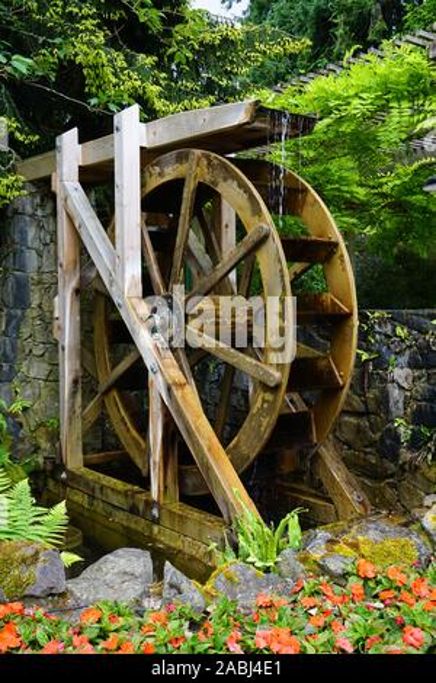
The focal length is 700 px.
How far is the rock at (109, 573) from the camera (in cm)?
294.9
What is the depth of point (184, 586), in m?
2.719
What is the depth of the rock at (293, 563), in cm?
298.4
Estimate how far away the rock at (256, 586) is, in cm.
285.5
